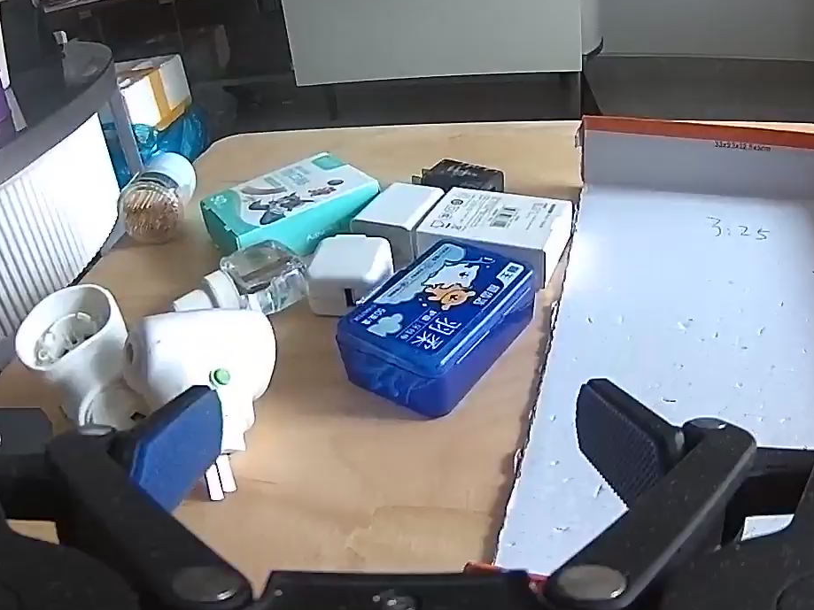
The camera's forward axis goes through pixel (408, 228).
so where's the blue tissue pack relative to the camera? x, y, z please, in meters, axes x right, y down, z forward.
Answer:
0.016, 0.037, 0.272
